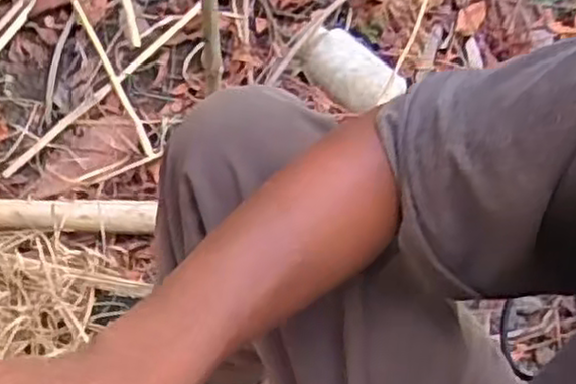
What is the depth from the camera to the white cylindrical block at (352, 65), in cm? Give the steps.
Edges: (310, 38), (385, 102)
Real size across the view ≈ 14.7 cm
Size in pixels = √((385 − 310)² + (102 − 38)²) = 99 px
Focal length ≈ 730 px
Distance from the camera = focal length × real size / size in pixels = 730 × 14.7 / 99 = 108.4 cm
